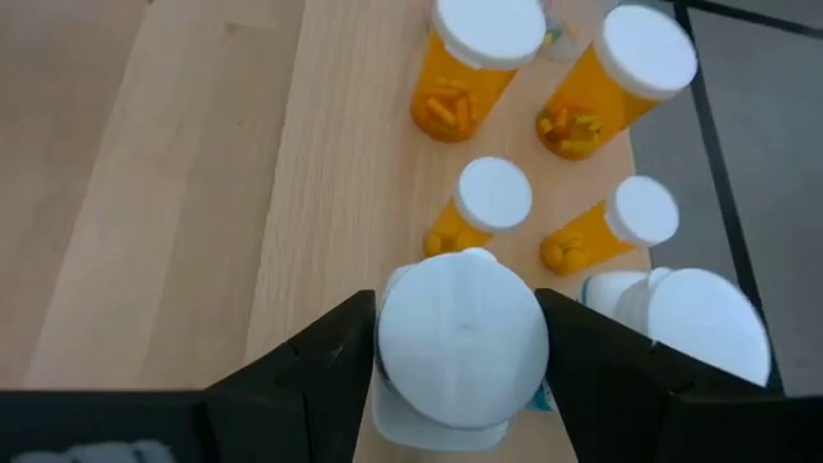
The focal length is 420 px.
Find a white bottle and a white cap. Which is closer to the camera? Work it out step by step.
White bottle: at (682, 306), depth: about 11.7 cm
White cap: at (644, 49), depth: about 17.5 cm
Compare the depths: 11.7 < 17.5
Closer: white bottle
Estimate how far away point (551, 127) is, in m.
0.222
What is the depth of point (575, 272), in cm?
19.9
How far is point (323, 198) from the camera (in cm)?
19.4
